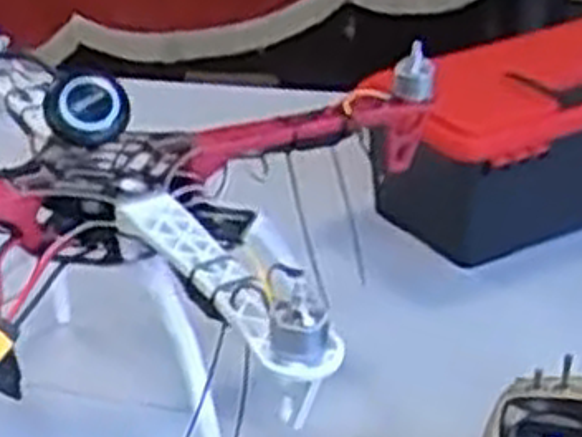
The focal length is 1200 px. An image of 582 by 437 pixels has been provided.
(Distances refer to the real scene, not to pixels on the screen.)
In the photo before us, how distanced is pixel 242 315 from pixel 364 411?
0.247 metres

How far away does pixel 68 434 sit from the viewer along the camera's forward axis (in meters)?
0.785

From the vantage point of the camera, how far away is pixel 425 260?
95.9 cm

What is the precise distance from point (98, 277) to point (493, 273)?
1.013ft

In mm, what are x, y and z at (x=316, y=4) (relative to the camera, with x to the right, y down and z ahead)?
(48, -423, 2397)

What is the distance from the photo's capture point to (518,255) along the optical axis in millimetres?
954

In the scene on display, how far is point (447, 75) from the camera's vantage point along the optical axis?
99.5 centimetres

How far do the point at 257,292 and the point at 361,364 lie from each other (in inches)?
10.72

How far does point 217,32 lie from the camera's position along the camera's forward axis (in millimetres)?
2541

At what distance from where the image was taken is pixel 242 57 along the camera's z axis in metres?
2.543

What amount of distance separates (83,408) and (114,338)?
81 millimetres

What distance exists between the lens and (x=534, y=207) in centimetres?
93.3

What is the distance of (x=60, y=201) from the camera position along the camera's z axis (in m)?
0.713

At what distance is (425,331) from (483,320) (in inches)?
1.69

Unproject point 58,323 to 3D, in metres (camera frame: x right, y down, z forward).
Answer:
(-0.179, 0.080, 0.905)

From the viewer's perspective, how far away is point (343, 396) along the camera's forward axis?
2.718 ft

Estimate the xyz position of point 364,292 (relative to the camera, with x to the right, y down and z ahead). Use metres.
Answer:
(0.054, 0.055, 0.894)
